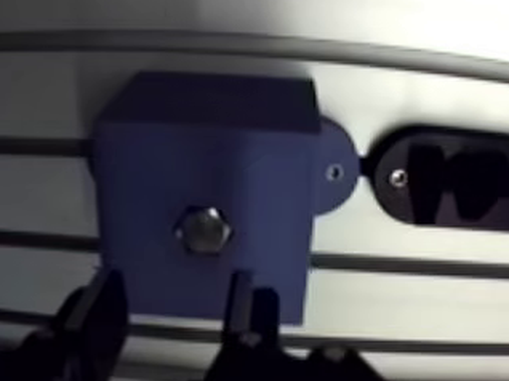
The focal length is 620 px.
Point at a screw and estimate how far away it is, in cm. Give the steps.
Pixel: (205, 231)
Opposite edges: (186, 213), (222, 249)
Size in pixels = √((222 − 186)² + (249 − 213)²) = 51 px
True size ≈ 1.8 cm
Distance = focal length × true size ÷ size in pixels = 620 × 1.8 ÷ 51 = 21.9 cm
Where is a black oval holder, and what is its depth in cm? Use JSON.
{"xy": [458, 180], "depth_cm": 23.9}
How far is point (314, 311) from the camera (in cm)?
30.8
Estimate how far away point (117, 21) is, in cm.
23.9
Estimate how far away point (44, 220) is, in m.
0.283
